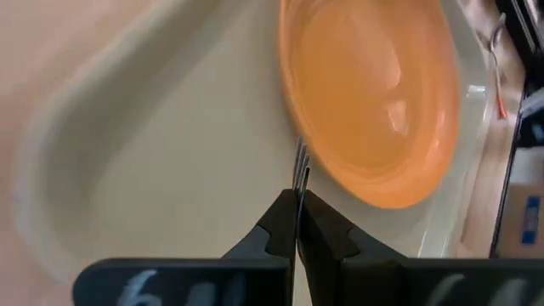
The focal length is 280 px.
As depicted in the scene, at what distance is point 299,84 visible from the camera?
0.22 metres

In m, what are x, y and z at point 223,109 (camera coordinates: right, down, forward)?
(-0.035, -0.032, 0.192)

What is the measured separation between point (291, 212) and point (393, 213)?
241 millimetres

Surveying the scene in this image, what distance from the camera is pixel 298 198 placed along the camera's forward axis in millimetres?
96

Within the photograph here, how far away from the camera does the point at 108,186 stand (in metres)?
0.15

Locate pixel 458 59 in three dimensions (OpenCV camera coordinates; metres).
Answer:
(0.265, -0.139, 0.391)

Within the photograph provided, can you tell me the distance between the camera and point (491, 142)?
449 millimetres

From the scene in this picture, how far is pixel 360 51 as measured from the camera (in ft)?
0.88

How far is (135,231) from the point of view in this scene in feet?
0.51

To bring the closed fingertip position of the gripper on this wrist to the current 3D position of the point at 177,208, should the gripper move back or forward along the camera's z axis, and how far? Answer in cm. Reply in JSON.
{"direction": "forward", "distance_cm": 6.1}

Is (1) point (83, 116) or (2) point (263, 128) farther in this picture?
(2) point (263, 128)

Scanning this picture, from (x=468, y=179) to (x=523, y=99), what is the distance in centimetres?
29.6

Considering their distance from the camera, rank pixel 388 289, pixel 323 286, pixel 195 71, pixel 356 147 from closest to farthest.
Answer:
pixel 388 289 → pixel 323 286 → pixel 195 71 → pixel 356 147

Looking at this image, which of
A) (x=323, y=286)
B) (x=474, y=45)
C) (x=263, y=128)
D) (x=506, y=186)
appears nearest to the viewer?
(x=323, y=286)

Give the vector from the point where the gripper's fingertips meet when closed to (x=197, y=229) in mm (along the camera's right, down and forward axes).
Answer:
(-59, 28, 67)

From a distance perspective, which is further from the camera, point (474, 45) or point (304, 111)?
point (474, 45)

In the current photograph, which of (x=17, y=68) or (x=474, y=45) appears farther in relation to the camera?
(x=474, y=45)

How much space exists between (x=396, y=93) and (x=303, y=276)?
0.684 feet

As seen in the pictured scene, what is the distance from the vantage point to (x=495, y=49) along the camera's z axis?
0.48 meters

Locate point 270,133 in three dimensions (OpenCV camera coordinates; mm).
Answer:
(-3, -17, 212)

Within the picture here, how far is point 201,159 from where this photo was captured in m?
0.18

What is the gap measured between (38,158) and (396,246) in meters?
0.31

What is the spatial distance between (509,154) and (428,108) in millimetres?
311

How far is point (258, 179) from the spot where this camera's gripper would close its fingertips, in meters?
0.10

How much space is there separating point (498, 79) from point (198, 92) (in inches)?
21.25

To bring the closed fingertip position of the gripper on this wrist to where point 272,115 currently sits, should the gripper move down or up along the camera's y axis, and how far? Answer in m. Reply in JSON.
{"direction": "up", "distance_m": 0.050}

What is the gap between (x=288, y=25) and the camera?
0.20 m
